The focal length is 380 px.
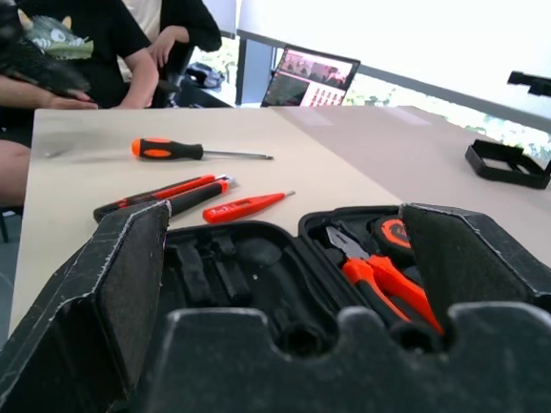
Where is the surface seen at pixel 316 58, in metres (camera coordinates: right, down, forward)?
(0.107, -0.384, 0.973)

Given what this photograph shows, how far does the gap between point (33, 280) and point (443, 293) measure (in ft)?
0.91

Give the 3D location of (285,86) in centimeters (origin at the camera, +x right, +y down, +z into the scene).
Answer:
(2.8, -34.2, 106.4)

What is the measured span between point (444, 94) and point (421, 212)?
90.9 cm

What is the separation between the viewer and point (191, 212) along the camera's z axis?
36.5 cm

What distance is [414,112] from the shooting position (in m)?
0.87

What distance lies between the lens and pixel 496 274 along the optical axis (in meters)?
0.07

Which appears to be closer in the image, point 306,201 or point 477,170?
point 306,201

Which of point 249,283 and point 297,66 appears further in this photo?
point 297,66

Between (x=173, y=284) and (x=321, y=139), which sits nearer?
(x=173, y=284)

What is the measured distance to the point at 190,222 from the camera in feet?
1.14

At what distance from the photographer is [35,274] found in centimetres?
26.5

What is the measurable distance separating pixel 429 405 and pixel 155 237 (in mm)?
66

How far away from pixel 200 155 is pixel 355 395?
1.462 ft

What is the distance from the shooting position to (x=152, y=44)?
121.3 cm

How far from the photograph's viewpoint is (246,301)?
251 mm

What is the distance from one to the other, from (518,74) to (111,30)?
96.8cm

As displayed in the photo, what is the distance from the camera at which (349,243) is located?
1.018ft

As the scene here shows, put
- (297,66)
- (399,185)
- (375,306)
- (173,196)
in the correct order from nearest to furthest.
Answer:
(375,306) → (173,196) → (399,185) → (297,66)

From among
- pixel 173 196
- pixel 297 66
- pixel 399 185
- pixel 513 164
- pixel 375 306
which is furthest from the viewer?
pixel 297 66

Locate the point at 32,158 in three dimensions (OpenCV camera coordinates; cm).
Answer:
(-27.9, -5.5, 41.7)

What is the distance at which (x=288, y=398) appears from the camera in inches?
1.67

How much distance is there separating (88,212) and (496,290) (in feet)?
1.14
